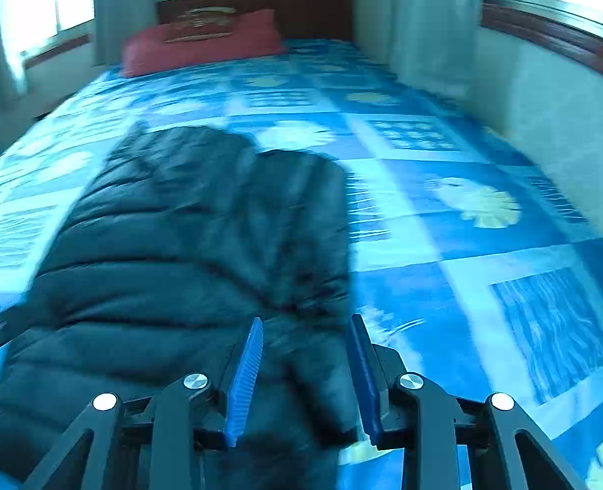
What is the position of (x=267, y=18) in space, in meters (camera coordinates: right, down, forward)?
(-0.191, -1.229, 1.327)

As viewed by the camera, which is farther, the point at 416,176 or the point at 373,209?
the point at 416,176

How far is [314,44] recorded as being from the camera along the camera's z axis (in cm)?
143.5

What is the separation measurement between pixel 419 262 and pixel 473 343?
110mm

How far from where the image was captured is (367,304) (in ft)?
0.93

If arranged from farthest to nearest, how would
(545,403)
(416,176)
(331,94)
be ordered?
(331,94) → (416,176) → (545,403)

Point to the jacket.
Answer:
[185,245]

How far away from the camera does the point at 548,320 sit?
10.03 inches

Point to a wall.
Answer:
(578, 126)

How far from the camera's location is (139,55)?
115.8 cm

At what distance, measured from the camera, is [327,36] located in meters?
1.53

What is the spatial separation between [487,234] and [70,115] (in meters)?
1.25

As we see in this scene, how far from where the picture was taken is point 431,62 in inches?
23.88

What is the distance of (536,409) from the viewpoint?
0.627 ft

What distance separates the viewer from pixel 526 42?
1.398 ft

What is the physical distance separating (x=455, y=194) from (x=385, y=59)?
2.580 feet

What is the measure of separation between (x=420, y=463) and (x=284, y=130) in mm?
588

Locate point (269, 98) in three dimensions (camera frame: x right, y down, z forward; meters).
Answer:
(-0.083, -0.374, 0.719)

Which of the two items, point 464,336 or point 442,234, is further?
point 442,234
